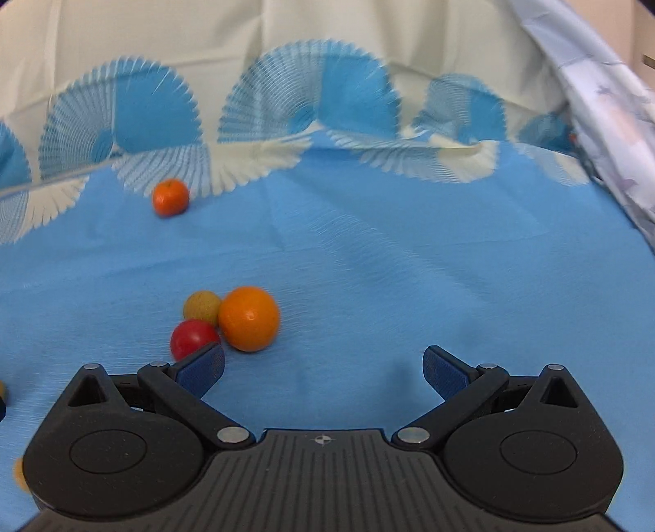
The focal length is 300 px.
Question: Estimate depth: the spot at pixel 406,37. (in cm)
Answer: about 34.3 cm

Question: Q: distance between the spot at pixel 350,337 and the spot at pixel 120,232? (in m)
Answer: about 0.233 m

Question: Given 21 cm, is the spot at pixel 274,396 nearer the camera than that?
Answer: yes

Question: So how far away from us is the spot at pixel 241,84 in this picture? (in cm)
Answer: about 34.5 cm

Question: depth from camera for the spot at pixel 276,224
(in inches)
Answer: about 9.9 in

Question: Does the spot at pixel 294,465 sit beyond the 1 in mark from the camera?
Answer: yes

